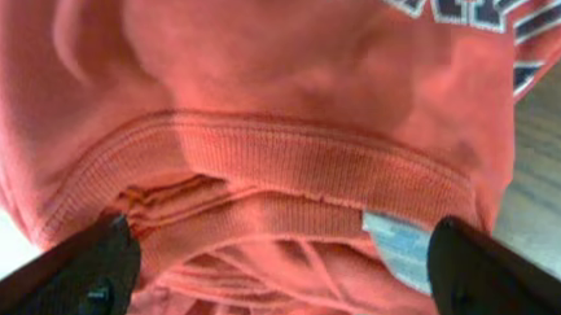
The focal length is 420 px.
Question: Give me the fingertip distance to the red cloth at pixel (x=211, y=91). A rough figure will do.
Answer: 55 mm.

